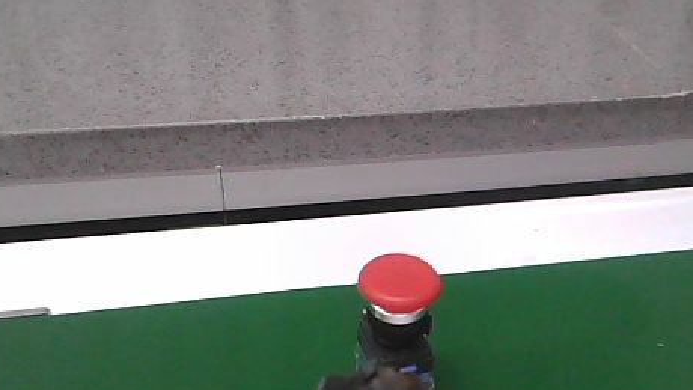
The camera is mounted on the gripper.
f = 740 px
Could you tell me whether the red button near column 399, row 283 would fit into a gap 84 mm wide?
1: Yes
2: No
1
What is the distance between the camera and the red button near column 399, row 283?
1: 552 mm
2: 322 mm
2
